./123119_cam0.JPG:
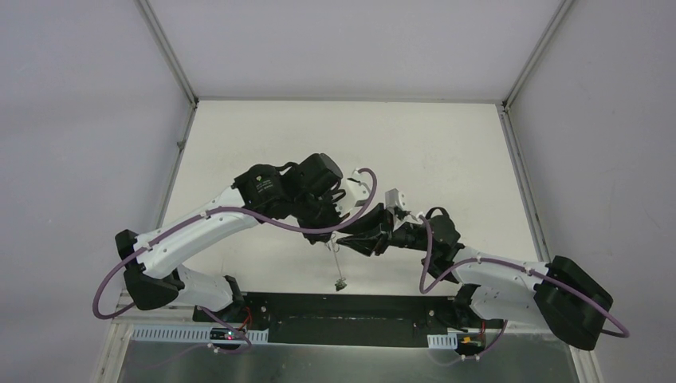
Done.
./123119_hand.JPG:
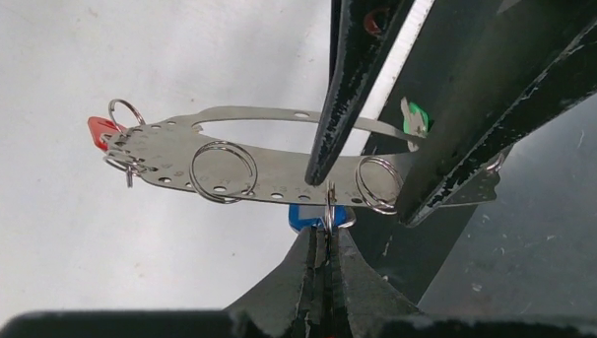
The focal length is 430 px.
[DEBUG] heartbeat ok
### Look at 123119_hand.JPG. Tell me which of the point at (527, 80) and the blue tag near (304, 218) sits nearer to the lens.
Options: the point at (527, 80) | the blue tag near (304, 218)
the point at (527, 80)

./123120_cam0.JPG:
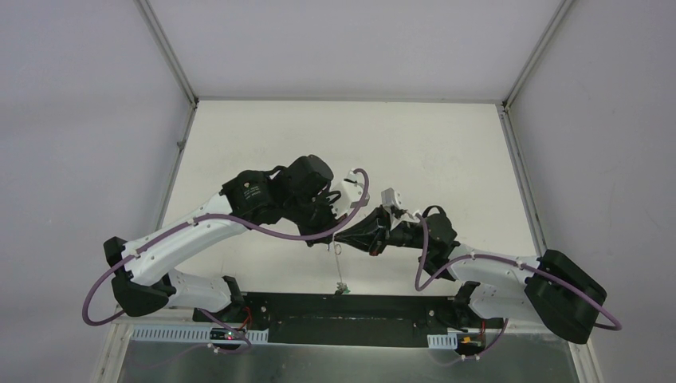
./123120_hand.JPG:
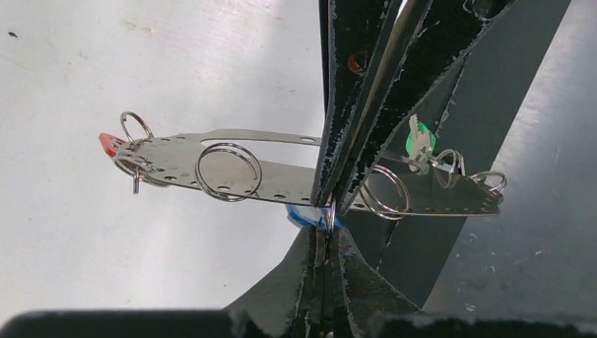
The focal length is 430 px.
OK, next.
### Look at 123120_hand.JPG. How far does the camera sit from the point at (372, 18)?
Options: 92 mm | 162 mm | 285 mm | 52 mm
92 mm

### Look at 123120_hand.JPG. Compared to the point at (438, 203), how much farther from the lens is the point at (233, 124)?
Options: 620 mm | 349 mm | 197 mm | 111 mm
197 mm

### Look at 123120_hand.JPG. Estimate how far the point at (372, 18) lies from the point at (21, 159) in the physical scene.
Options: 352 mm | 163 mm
352 mm

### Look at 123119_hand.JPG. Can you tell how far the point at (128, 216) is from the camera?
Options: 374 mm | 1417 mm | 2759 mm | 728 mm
374 mm

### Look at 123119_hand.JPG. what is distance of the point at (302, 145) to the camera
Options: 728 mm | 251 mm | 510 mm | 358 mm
358 mm

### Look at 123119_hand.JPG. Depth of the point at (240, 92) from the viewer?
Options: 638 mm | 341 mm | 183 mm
341 mm

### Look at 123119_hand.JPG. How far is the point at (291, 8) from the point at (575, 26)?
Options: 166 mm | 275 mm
275 mm

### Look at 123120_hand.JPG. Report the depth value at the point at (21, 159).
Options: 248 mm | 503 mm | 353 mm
353 mm

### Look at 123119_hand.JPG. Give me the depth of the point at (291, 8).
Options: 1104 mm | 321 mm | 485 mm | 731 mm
321 mm

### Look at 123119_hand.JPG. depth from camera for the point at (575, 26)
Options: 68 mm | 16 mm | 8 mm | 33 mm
68 mm

